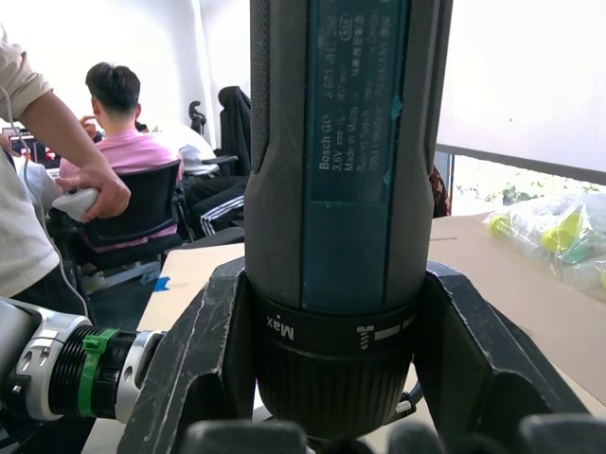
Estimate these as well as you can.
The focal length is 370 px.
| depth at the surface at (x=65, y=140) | 73.0 centimetres |
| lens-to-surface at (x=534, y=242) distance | 48.8 centimetres |
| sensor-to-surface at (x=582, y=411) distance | 5.3 centimetres |
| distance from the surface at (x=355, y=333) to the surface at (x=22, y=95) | 83.9 centimetres |
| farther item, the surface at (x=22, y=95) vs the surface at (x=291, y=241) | the surface at (x=22, y=95) |
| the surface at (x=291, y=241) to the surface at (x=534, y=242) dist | 52.6 centimetres |
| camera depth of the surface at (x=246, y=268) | 7.8 centimetres |
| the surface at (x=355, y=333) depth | 6.9 centimetres |
